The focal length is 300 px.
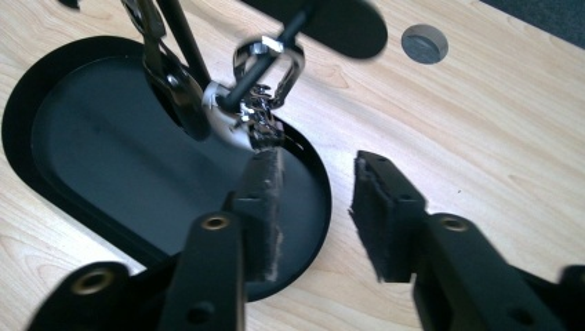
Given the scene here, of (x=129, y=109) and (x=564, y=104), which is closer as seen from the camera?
(x=129, y=109)

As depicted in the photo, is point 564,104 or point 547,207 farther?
point 564,104

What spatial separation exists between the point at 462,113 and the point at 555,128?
0.305 ft

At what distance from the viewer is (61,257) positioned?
25.0cm

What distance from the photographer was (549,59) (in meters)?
0.316

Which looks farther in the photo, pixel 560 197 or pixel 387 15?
pixel 387 15

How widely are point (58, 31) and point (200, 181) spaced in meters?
0.223

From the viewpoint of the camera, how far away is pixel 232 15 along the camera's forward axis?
1.037 ft

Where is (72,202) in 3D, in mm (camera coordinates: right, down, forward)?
(-192, 32, 260)

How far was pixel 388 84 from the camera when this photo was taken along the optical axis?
11.84 inches

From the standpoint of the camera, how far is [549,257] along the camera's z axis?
26.2 cm

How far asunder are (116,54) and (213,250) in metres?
0.303

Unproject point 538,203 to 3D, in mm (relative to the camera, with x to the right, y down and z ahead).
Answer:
(228, 35, 275)

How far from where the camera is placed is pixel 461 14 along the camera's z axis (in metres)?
0.327

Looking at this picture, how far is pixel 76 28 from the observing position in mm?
307

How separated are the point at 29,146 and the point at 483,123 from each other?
42.8cm

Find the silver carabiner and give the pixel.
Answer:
(266,76)

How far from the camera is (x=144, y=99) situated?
0.285 metres
